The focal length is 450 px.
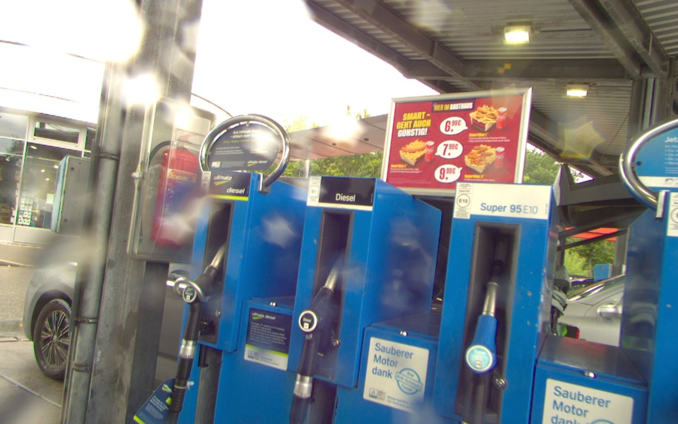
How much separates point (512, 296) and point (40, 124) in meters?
15.8

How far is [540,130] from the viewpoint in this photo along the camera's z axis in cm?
130

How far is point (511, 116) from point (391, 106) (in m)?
0.33

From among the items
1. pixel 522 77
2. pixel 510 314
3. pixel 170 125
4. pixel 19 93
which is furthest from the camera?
pixel 19 93

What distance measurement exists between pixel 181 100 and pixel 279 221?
89 centimetres

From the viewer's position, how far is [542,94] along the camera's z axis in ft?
4.21

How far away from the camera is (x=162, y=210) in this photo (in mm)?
1682

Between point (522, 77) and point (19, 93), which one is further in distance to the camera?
point (19, 93)

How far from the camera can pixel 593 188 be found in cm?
211

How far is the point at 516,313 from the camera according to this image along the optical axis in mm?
2225

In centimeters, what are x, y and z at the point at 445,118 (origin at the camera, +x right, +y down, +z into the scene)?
(30, -25, 131)

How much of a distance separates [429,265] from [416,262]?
6.0 inches

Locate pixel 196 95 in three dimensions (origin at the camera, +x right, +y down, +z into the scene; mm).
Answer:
(-617, -482, 1949)

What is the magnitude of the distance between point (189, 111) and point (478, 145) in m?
1.19

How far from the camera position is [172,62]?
1894mm

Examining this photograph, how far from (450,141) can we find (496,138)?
4.9 inches

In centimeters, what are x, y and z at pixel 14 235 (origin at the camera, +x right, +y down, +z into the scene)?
(-926, 64, 1239)

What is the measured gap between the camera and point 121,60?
6.53 feet

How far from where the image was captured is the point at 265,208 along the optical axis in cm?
131

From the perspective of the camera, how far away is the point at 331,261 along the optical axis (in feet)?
5.80

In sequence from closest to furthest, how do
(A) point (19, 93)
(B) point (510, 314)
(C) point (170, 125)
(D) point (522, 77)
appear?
(D) point (522, 77) → (C) point (170, 125) → (B) point (510, 314) → (A) point (19, 93)

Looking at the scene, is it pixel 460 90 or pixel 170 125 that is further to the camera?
pixel 170 125

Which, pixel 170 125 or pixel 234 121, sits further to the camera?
pixel 170 125
